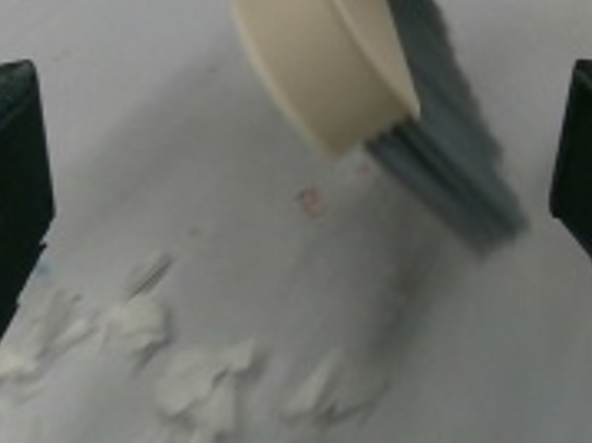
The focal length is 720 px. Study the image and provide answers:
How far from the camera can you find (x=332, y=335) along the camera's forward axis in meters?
0.244

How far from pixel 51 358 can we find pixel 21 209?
159 millimetres

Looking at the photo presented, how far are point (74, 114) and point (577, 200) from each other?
26.9 centimetres

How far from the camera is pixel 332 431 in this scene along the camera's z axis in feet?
0.729

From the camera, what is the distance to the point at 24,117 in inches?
3.77

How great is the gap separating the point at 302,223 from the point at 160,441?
96 millimetres

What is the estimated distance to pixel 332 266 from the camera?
26.3 centimetres

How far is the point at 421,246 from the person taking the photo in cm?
26.7

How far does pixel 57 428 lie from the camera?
22.5 cm

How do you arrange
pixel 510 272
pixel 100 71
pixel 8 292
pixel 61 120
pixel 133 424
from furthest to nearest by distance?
pixel 100 71
pixel 61 120
pixel 510 272
pixel 133 424
pixel 8 292

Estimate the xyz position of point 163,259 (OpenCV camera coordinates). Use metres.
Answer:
(-0.049, 0.014, 0.267)

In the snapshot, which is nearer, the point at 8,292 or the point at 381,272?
the point at 8,292

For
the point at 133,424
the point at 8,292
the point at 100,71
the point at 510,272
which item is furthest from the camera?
the point at 100,71

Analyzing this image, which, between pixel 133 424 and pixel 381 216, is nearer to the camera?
pixel 133 424

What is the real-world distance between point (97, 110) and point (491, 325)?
19.6 centimetres

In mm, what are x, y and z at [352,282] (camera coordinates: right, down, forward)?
(19, 21, 258)

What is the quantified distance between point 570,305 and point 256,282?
107mm

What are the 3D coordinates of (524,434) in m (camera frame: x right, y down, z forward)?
(0.066, 0.062, 0.220)

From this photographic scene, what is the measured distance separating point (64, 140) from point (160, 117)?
4.4cm

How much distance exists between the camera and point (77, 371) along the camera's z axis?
0.778 ft

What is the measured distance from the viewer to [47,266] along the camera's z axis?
10.50 inches

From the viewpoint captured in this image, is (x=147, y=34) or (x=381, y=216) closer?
(x=381, y=216)

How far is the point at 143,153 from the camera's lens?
306mm
